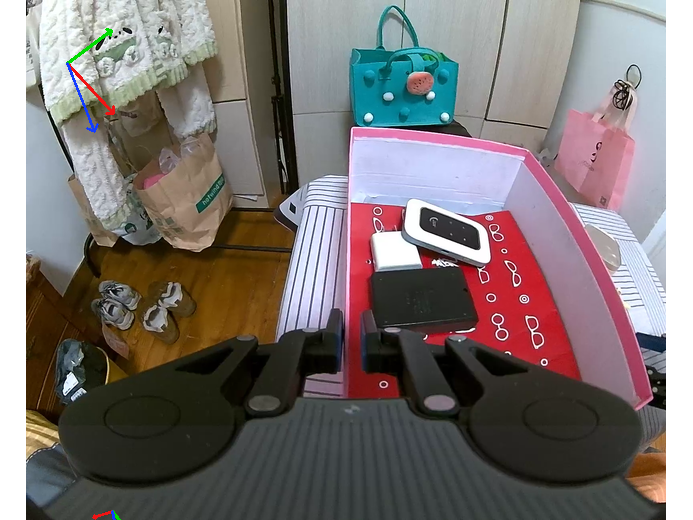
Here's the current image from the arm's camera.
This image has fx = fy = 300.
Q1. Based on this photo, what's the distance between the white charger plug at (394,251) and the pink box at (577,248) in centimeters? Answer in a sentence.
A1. My estimate is 17.8 centimeters.

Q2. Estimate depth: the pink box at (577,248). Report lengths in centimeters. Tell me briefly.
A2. 21.3 centimeters.

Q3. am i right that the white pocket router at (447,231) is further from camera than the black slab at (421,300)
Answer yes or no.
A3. Yes

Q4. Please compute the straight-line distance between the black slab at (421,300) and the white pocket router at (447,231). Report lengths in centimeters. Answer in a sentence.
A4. They're about 8.7 centimeters apart.

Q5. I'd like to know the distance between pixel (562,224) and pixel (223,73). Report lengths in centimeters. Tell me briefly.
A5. About 110.9 centimeters, straight-line.

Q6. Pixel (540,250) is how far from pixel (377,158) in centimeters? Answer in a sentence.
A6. I'd say 20.4 centimeters.

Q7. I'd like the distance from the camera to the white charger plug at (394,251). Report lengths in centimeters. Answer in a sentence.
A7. Its depth is about 28.2 centimeters.

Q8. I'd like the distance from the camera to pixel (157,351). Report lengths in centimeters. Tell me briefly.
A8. 87.2 centimeters, roughly.

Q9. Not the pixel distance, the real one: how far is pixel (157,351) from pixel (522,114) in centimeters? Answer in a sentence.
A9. It comes to 167.0 centimeters.

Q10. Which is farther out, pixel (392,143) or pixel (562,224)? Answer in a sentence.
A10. I'd go with pixel (392,143).

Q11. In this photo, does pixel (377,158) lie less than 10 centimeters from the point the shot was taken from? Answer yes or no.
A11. No

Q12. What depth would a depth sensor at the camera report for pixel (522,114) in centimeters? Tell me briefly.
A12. Close to 97.5 centimeters.

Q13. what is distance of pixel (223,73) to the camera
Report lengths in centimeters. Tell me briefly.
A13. 88.4 centimeters or so.

